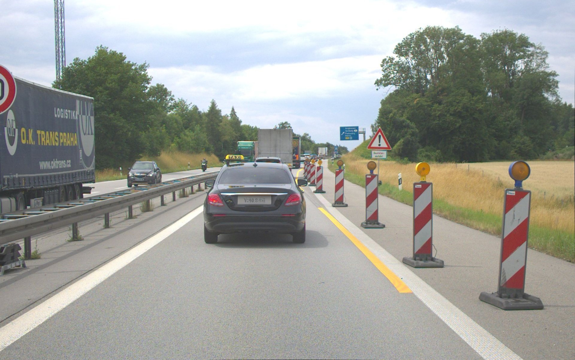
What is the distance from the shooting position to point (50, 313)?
1012 centimetres

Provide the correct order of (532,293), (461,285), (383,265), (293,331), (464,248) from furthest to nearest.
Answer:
(464,248) > (383,265) > (461,285) > (532,293) > (293,331)

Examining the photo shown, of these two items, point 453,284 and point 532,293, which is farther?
point 453,284

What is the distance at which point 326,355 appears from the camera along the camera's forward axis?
26.5 feet

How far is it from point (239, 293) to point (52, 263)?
530cm

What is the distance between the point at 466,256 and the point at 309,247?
9.22 ft

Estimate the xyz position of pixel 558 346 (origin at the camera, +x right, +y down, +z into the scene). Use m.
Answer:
(2.23, 1.37, 8.38)

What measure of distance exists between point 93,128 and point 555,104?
2530 centimetres

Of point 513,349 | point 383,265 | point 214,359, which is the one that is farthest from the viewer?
point 383,265

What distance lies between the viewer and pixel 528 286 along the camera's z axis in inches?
488

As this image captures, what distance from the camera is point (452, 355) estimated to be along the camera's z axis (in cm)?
806

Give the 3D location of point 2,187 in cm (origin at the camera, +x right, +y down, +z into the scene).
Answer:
(-709, 28, 2574)

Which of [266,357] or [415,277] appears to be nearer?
[266,357]

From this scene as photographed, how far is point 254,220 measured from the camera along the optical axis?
1686 centimetres

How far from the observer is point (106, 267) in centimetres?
1445

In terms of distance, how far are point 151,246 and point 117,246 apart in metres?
0.85

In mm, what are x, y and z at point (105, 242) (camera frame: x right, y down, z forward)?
(-3495, 1273, 19963)

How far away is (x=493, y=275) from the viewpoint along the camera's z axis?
45.5 feet

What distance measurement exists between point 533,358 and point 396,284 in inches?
182

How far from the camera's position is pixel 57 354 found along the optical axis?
26.1 ft

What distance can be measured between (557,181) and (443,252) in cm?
6299

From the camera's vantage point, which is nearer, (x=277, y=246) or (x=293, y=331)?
(x=293, y=331)

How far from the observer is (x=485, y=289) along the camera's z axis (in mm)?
12202
